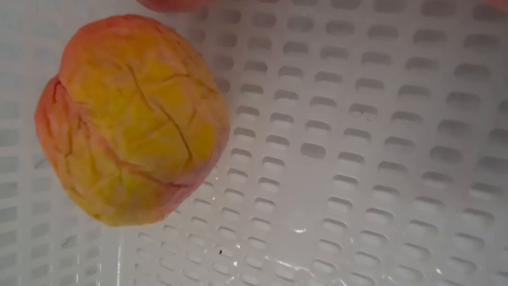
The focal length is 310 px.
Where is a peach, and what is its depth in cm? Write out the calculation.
Location: (132, 114)
Edges: (62, 184), (195, 51)
Size in the image = √((195 - 62)² + (184 - 51)²) = 188 px
Actual size ≈ 6.4 cm
Depth = focal length × actual size / size in the image = 310 × 6.4 / 188 = 10.6 cm
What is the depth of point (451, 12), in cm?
11.2
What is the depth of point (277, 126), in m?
0.14
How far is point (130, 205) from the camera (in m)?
0.11
